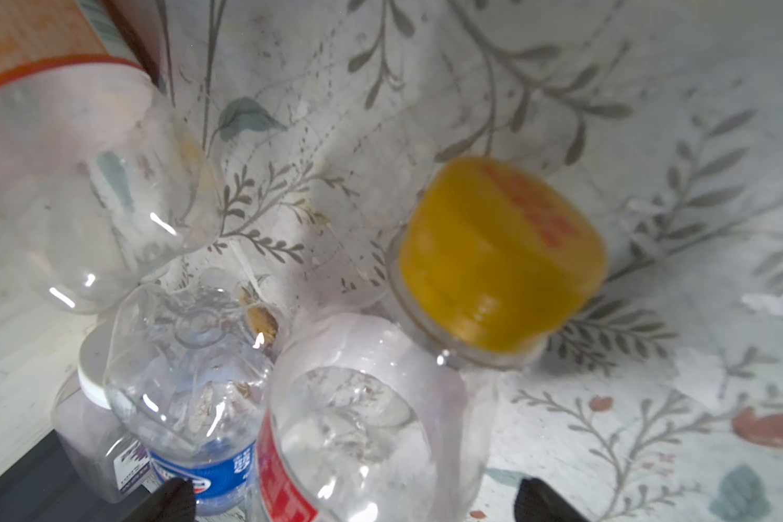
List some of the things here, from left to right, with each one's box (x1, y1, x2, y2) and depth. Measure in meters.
- clear plastic bottle: [51, 322, 150, 503], 0.182 m
- plastic bottle with blue label: [104, 269, 279, 515], 0.114 m

